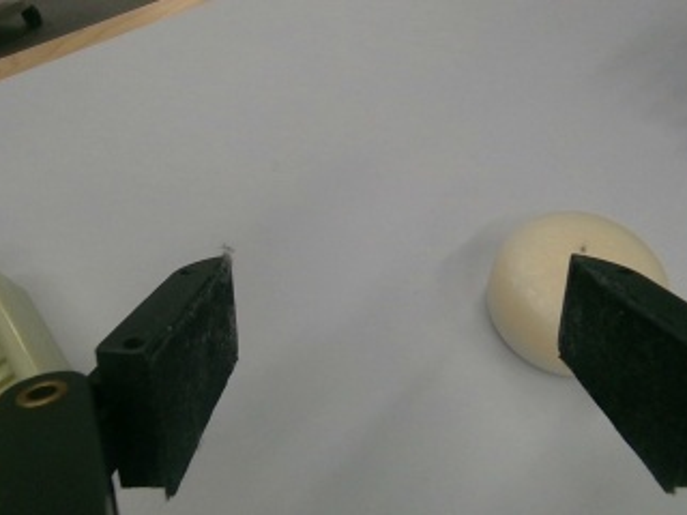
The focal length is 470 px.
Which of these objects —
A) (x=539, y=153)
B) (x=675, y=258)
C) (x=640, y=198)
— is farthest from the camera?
(x=539, y=153)

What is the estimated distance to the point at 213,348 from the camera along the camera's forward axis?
86 millimetres

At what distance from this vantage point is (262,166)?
0.265m

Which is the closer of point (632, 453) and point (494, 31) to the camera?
point (632, 453)

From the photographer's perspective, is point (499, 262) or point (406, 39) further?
point (406, 39)

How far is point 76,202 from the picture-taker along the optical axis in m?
0.253

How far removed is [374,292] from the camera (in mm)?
214

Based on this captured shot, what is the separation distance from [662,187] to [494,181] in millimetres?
90

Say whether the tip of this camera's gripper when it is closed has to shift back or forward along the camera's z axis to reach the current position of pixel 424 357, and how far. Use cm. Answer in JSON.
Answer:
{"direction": "forward", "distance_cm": 8.2}

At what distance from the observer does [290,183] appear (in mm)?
256

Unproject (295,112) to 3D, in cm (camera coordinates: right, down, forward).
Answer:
(-3.0, -9.0, 29.2)

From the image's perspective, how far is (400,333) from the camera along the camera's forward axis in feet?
0.663

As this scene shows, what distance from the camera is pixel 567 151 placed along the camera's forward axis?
265mm

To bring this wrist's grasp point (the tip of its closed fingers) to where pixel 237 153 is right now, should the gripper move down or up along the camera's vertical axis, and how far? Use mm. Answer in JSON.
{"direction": "up", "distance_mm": 68}

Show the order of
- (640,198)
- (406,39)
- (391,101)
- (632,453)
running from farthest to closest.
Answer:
(406,39) → (391,101) → (640,198) → (632,453)

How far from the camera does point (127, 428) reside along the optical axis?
6.8cm

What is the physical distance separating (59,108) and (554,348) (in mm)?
320

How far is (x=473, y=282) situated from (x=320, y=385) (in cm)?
8.5

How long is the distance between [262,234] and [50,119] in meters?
0.174

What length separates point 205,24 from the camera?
14.00 inches

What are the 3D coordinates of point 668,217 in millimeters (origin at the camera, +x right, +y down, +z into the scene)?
(167, -20, 236)

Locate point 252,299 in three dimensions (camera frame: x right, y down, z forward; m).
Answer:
(-0.042, 0.019, 0.214)

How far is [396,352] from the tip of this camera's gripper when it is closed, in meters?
0.090

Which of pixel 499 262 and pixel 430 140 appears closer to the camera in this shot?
pixel 499 262

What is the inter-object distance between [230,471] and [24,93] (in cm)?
29.1

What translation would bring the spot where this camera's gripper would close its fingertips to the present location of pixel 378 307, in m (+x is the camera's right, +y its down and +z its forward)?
(0.005, 0.015, 0.096)

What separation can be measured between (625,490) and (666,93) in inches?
9.94
